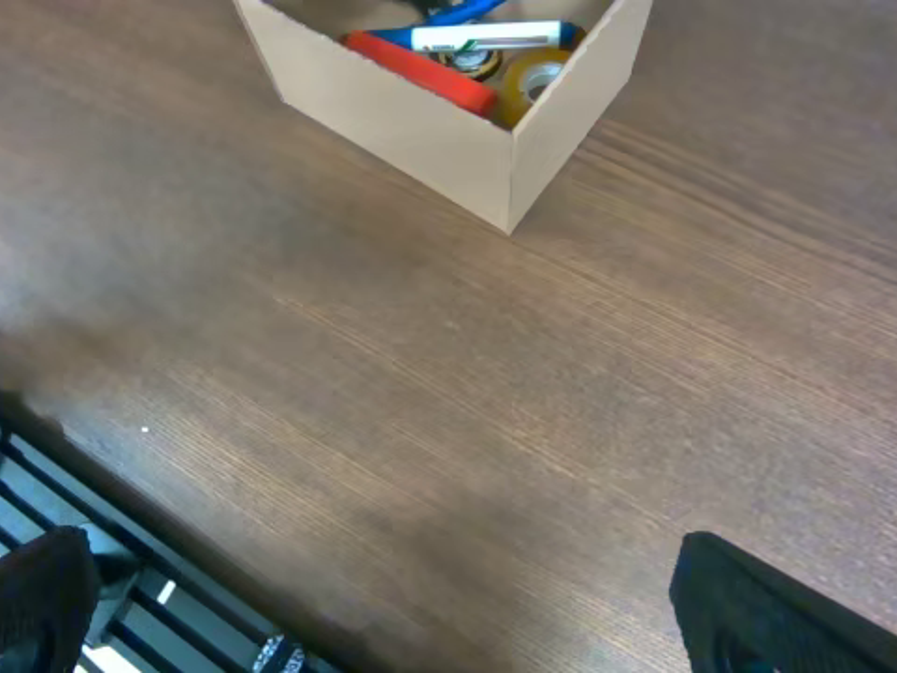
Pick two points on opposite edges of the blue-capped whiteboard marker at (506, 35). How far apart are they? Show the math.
Physical size ~ 12.1 cm
Opposite edges: (386, 40), (576, 33)
Apparent size = sqrt((576 - 386)**2 + (40 - 33)**2) = 190 px
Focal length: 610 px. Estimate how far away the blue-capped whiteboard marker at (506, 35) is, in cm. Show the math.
Depth = focal length * physical size / apparent size = 610 * 12.1 / 190 = 38.8 cm
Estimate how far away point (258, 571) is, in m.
0.341
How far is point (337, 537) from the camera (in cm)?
33.9
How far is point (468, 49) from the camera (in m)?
0.391
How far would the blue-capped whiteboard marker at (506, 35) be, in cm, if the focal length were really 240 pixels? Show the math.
Depth = focal length * physical size / apparent size = 240 * 12.1 / 190 = 15.3 cm
